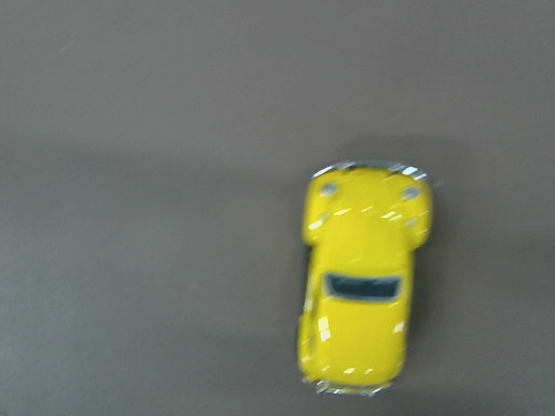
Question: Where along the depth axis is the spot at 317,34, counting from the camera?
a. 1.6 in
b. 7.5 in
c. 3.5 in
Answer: b

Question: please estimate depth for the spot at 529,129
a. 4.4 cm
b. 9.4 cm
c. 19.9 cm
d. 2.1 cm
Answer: c

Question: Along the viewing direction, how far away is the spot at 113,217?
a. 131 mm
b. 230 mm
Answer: b

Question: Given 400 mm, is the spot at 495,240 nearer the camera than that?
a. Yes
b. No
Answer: a

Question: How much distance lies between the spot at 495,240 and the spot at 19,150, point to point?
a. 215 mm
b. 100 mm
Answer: a

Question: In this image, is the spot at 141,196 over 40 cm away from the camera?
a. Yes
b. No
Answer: b

